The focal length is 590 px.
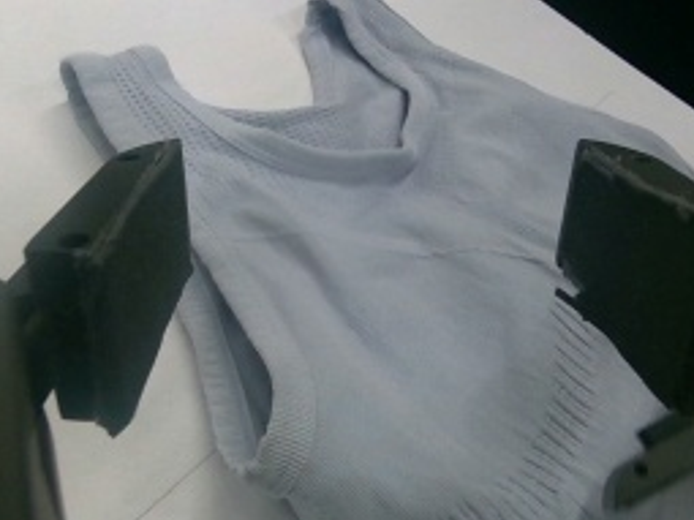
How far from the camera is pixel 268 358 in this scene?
20.3 cm

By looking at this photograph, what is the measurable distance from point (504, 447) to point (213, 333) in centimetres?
11.6

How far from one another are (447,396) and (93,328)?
180mm

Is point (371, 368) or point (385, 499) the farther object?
point (371, 368)

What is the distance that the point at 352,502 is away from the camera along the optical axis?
0.190m

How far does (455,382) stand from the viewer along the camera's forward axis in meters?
0.239

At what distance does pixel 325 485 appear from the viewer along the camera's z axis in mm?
189

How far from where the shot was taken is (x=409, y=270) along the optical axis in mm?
267

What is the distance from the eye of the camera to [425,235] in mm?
281

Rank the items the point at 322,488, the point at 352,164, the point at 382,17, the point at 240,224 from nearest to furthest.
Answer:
the point at 322,488 → the point at 240,224 → the point at 352,164 → the point at 382,17

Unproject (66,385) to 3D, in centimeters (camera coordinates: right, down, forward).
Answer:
(-3.8, 1.7, 8.0)

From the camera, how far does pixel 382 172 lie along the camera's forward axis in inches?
11.51

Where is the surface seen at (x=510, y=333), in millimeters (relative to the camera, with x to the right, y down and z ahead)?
(70, 31, 256)

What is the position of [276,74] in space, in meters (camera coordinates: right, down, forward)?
(-0.040, -0.104, 0.327)

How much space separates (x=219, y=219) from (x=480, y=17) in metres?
0.307

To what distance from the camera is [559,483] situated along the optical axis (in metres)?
0.216

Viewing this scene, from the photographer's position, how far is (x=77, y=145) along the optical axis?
0.252 meters

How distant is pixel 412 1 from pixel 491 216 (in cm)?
21.6

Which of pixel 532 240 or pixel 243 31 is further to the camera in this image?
pixel 243 31

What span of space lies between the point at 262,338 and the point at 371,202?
104mm

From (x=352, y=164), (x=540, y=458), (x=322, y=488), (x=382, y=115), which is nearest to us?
(x=322, y=488)

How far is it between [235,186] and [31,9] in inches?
5.92

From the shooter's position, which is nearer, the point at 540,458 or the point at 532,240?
the point at 540,458
